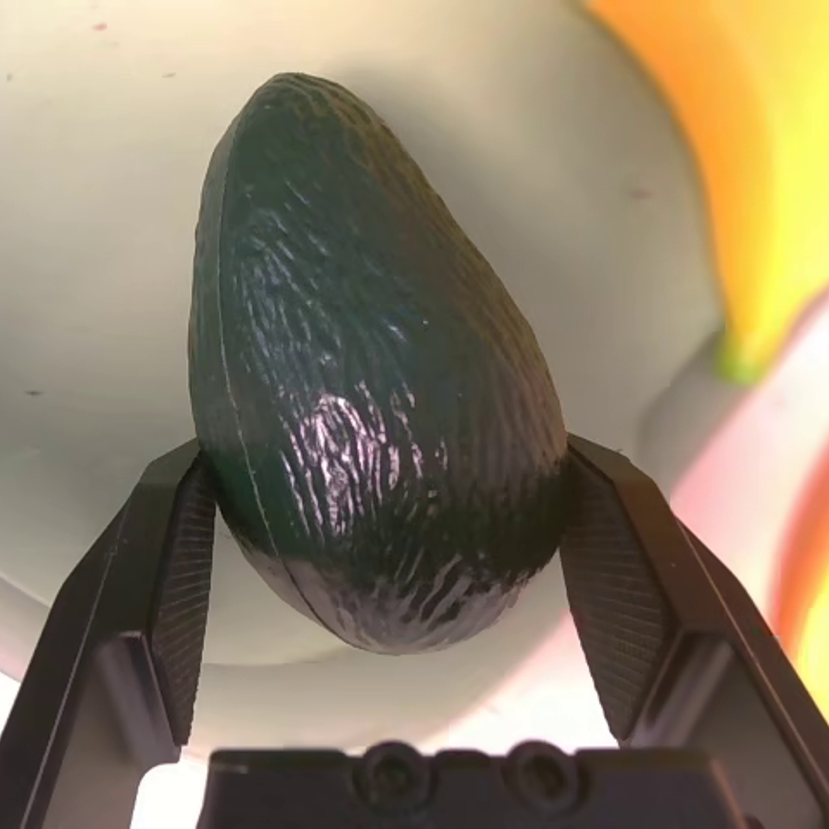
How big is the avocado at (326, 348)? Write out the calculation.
Physical size: about 9.1 cm
Edge pixels: (207, 169), (502, 612)
Size in pixels = sqrt((502 - 207)^2 + (612 - 169)^2) = 532 px
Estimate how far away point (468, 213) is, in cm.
14.8
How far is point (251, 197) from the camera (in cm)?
10.8
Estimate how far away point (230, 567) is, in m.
0.158
